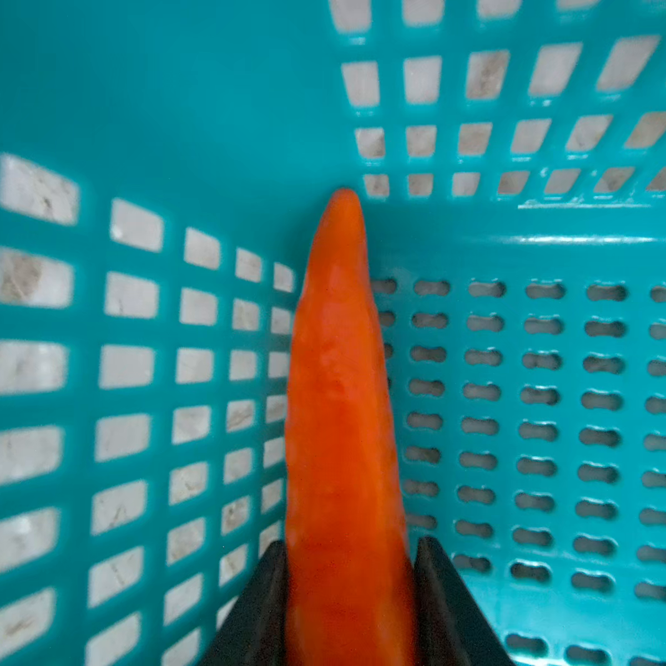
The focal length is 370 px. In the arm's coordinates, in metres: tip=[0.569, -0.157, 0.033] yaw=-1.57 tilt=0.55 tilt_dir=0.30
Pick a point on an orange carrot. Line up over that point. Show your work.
Orange carrot: pixel (352, 622)
Spot straight below the gripper: (347, 567)
Error right in the image ≈ 0.005 m
Error up in the image ≈ 0.000 m
Image right, in the arm's axes = (cos(yaw), sin(yaw)) = (cos(-1.57), sin(-1.57)) = (0.001, -1.000)
Image up, in the arm's axes = (-sin(yaw), cos(yaw)) = (1.000, 0.001)
Move = error right × image right + error up × image up = 0.005 × (0.001, -1.000) + 0.000 × (1.000, 0.001) = (0.000, -0.005) m
Target = tip + move = (0.569, -0.157) + (0.000, -0.005) = (0.569, -0.162) m
Length of the move = √(0.000² + (-0.005)²) = 0.005 m
Lined up already (within 0.02 m)? 0.005 < 0.02, so yes
